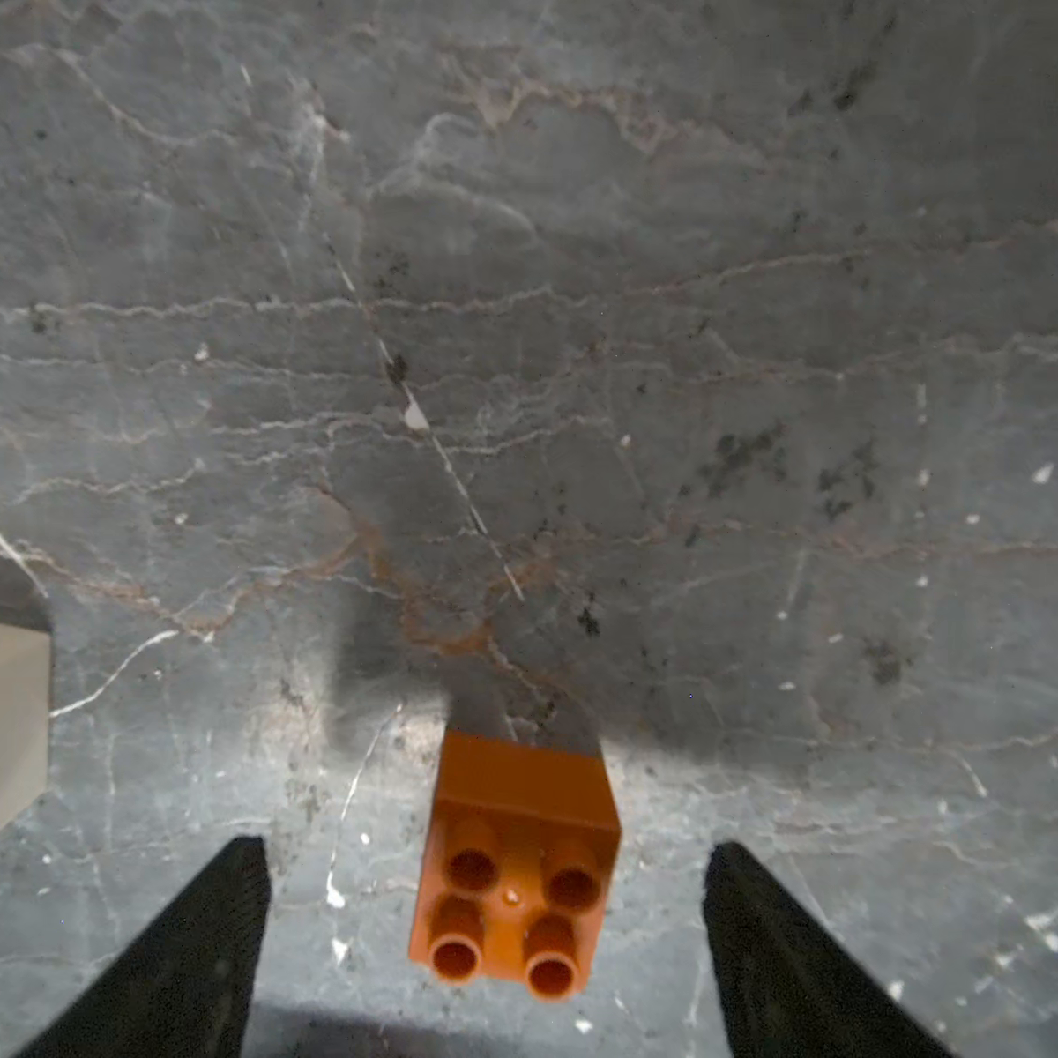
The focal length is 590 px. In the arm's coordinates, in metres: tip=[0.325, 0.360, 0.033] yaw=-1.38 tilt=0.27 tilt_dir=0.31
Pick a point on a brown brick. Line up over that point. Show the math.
Brown brick: at (515, 878)
Going straight down, the gripper lands at: (497, 867)
Error right in the picture: about 0.002 m
Error up in the picture: about -0.004 m
Picture right, in the arm's axes = (cos(yaw), sin(yaw)) = (cos(-1.38), sin(-1.38)) = (0.190, -0.982)
Picture up, in the arm's axes = (-sin(yaw), cos(yaw)) = (0.982, 0.190)
Move = error right * picture right + error up * picture up = 0.002 * (0.190, -0.982) + (-0.004) * (0.982, 0.190) = (-0.004, -0.003) m
New position = tip + move = (0.325, 0.360) + (-0.004, -0.003) = (0.321, 0.357) m
Length of the move = sqrt((-0.004)^2 + (-0.003)^2) = 0.005 m
Lined up before the move (within 0.02 m)? 0.005 < 0.02, so yes
